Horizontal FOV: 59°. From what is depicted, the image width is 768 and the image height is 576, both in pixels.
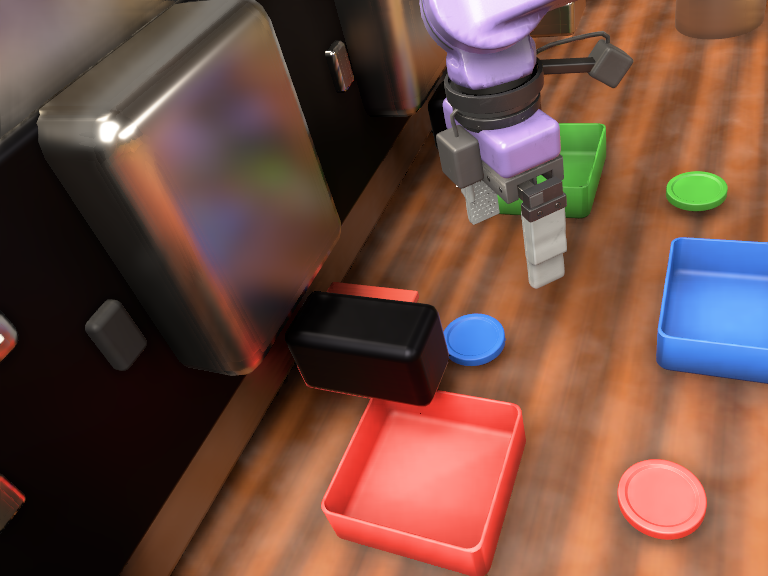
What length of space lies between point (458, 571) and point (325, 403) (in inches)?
8.42

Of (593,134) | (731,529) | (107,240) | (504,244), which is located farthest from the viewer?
(593,134)

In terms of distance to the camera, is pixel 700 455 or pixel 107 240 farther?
pixel 700 455

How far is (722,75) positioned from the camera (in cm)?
90.7

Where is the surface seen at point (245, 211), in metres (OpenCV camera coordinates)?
(-0.094, -0.052, 0.461)

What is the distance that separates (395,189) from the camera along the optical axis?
0.87 meters

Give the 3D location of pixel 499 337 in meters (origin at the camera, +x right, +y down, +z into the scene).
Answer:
(0.109, 0.047, 0.641)

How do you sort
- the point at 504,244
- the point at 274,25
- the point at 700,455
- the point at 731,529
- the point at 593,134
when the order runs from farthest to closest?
the point at 593,134
the point at 504,244
the point at 274,25
the point at 700,455
the point at 731,529

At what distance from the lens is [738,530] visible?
0.48 metres

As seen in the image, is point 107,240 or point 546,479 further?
point 546,479

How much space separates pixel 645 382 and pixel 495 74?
11.91 inches

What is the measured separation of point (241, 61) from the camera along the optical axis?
0.44m

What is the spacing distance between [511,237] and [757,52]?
1.573 ft

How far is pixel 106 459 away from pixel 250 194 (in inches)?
7.93

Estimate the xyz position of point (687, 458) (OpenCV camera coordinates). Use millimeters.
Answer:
(237, 133, 530)

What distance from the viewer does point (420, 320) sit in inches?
20.60

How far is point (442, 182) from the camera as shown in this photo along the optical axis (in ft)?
2.88

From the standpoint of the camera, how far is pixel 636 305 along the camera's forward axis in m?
0.65

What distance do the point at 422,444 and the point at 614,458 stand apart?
0.520 ft

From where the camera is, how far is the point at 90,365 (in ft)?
1.42

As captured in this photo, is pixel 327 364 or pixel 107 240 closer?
pixel 107 240

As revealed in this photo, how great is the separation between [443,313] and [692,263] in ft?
0.81

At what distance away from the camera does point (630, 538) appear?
0.50 m
